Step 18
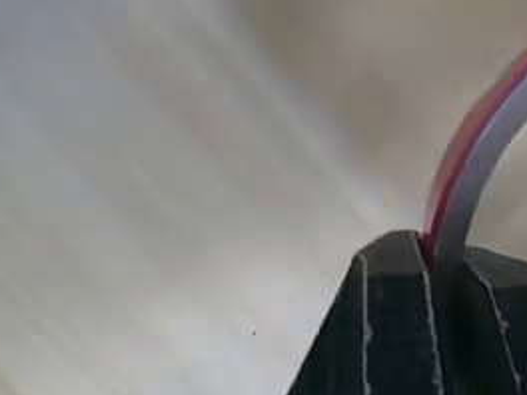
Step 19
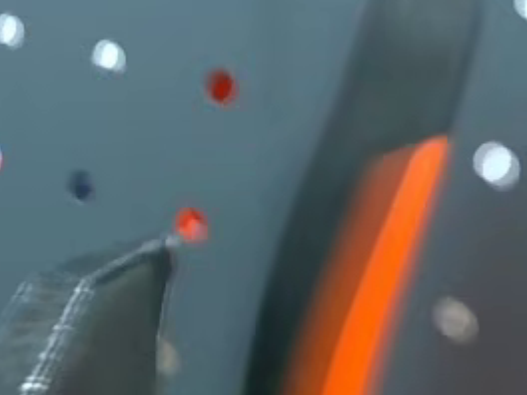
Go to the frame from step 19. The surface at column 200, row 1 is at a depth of 0.14 meters.
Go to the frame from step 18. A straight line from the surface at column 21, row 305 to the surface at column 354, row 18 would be 0.09 meters long.
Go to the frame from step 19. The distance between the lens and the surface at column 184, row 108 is 0.14 meters.
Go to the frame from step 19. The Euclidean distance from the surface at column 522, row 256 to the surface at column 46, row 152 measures 0.09 meters.
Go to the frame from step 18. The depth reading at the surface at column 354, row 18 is 0.16 meters.
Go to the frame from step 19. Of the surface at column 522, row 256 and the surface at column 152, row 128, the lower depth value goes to the surface at column 522, row 256.
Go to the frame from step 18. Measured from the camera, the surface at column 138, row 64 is 0.16 meters away.
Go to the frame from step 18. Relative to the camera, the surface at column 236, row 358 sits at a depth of 0.16 meters.
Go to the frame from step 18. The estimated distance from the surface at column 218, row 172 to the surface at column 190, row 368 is 0.04 meters.
